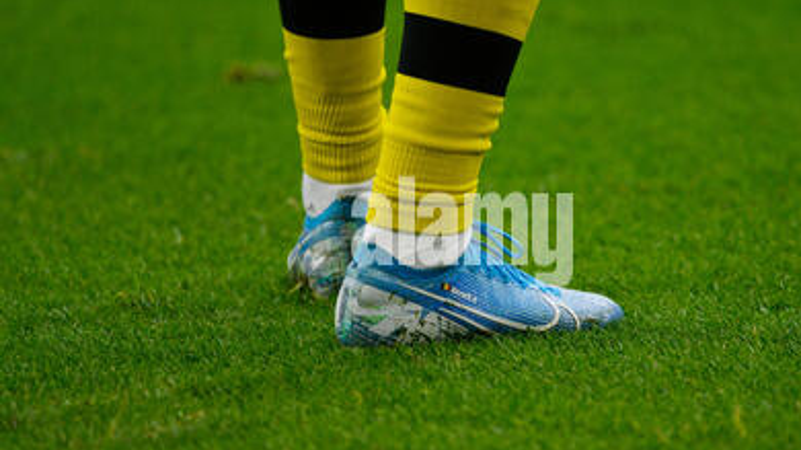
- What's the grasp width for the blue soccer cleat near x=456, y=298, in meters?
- 0.11 m
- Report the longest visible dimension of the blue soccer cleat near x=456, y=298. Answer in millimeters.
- 275 mm
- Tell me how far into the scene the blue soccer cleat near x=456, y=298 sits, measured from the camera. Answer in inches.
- 60 in
